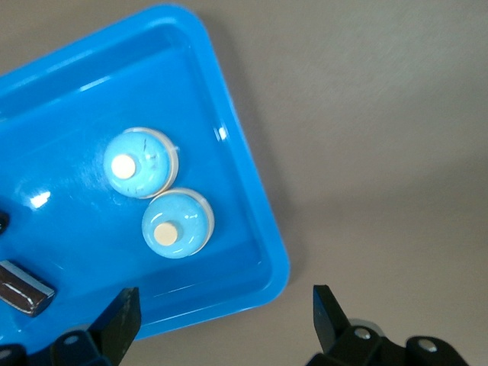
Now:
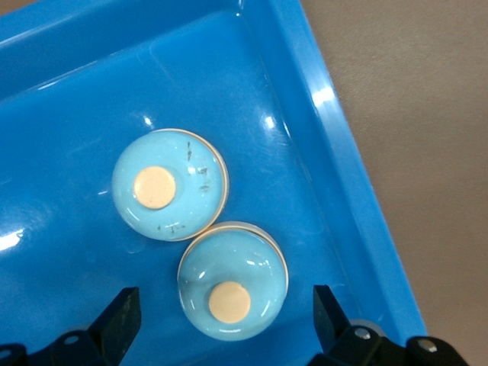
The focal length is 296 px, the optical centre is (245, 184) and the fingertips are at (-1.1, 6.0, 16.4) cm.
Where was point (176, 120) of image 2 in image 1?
[146, 121]
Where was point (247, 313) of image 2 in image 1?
[175, 240]
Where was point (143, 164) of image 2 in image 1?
[118, 152]
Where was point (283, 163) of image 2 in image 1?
[213, 151]
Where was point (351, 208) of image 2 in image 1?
[244, 188]
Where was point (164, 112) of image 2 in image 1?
[138, 115]
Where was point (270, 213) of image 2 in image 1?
[206, 182]
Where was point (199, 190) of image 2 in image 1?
[150, 169]
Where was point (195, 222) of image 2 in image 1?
[150, 187]
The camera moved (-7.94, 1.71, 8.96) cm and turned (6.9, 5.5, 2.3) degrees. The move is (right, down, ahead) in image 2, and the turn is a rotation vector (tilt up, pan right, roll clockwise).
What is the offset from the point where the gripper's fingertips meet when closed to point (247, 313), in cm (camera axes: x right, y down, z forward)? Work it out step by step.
Match in image 1: (175, 240)
Lens distortion: small
Without the rotation = (175, 240) rotated by (-6.9, -5.5, -2.3) degrees = (145, 284)
Parallax in x = 145 - 247 = -102 px
Pixels from centre = 145 - 245 = -100 px
Depth = (focal length × move right - pixels from centre × move ahead) / parallax = (296 × (-7.94) - (-100) × 8.96) / (-102) = (-2350.24 - (-896)) / (-102) = -1454.24 / (-102) = 14.3 cm
Right of the camera = (x - centre x) × depth / focal length = (247 - 245) × 14.3 / 296 = 0.1 cm
Down from the camera = (y - centre y) × depth / focal length = (313 - 184) × 14.3 / 296 = 6.2 cm
Offset = (right, down, depth) - fingertips = (0.1, 6.2, 14.3) - (-1.1, 6.0, 16.4) = (1.2, 0.2, -2.1) cm
Between the fingers? yes
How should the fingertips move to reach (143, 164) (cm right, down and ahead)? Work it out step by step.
Match in image 1: (118, 152)
Lens distortion: small
Without the rotation = (118, 152) rotated by (-6.9, -5.5, -2.3) degrees = (83, 193)
Parallax in x = 83 - 143 = -60 px
Pixels from centre = 83 - 245 = -162 px
Depth = (focal length × move right - pixels from centre × move ahead) / parallax = (296 × (-7.94) - (-162) × 8.96) / (-60) = (-2350.24 - (-1451.52)) / (-60) = -898.72 / (-60) = 15.0 cm
Right of the camera = (x - centre x) × depth / focal length = (143 - 245) × 15.0 / 296 = -5.2 cm
Down from the camera = (y - centre y) × depth / focal length = (164 - 184) × 15.0 / 296 = -1.0 cm
Offset = (right, down, depth) - fingertips = (-5.2, -1.0, 15.0) - (-1.1, 6.0, 16.4) = (-4.1, -7.0, -1.4) cm
Between the fingers? no
